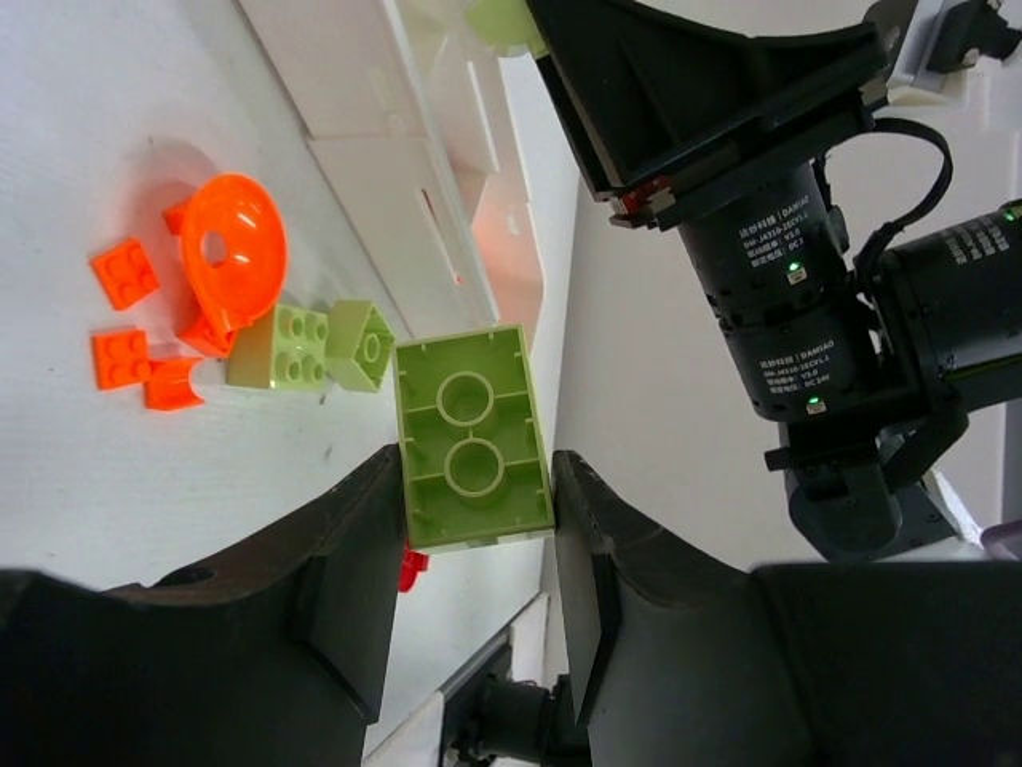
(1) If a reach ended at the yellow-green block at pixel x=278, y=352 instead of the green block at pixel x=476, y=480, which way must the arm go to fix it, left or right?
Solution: right
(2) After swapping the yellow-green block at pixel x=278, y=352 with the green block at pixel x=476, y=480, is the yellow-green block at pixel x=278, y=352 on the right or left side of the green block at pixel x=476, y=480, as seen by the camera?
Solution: right
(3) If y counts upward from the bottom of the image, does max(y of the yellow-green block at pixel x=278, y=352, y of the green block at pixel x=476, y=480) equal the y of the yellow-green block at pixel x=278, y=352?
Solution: yes
